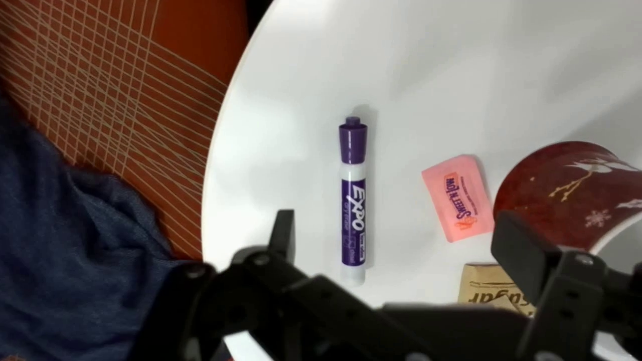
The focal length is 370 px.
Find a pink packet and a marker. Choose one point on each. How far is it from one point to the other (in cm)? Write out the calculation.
Pink packet: pixel (451, 178), depth ~ 25.0 cm
Marker: pixel (353, 131), depth ~ 22.3 cm
Difference in the image plane ~ 7.5 cm
Depth difference = 25.0 - 22.3 = 2.7 cm
Distance = sqrt(difference in the image plane**2 + depth difference**2) = sqrt(7.5**2 + 2.7**2) = 8.0 cm
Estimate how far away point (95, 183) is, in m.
0.511
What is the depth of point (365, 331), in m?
0.077
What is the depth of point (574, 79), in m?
0.226
